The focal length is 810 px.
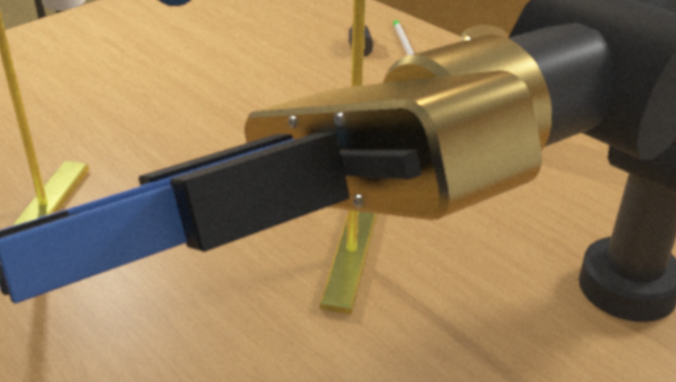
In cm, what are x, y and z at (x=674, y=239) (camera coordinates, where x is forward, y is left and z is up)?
(72.5, -28.9, -4.2)

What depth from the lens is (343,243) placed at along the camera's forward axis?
81.5cm

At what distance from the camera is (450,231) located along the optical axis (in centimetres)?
85.1

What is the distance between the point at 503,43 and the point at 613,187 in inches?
24.60

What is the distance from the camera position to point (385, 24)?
4.070ft

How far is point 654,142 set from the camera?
38.5cm

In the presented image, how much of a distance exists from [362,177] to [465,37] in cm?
65.3

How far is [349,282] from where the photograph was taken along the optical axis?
2.527 ft

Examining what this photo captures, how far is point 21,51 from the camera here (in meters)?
1.163

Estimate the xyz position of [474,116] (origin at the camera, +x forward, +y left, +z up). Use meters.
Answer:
(0.267, -0.044, 0.024)

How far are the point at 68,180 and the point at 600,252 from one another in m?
0.561

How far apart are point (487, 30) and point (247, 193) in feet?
2.313

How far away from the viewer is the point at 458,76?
0.298 meters

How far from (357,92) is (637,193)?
44.6 cm

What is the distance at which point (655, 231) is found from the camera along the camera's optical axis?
71.0 cm

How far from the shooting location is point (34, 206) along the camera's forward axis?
2.802ft

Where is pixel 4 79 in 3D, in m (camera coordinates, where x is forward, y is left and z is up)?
(1.098, 0.463, 0.155)
